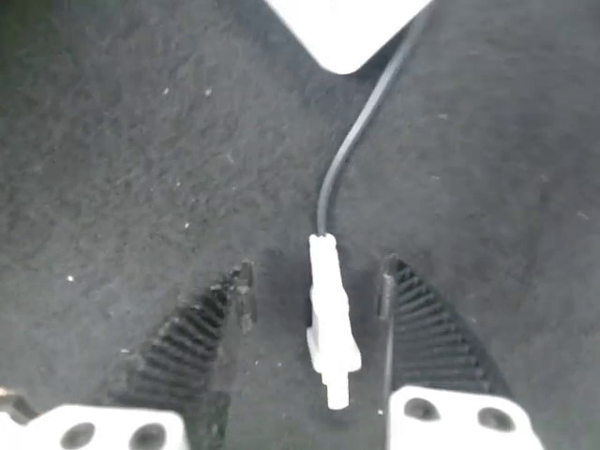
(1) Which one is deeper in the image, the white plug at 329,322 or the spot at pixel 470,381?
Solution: the white plug at 329,322
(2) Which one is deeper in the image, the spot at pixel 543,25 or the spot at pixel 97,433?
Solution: the spot at pixel 543,25
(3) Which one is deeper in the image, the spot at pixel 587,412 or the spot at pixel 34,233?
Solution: the spot at pixel 587,412
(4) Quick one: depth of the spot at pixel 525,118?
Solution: 123 millimetres
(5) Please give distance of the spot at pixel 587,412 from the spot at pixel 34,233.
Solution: 211 millimetres
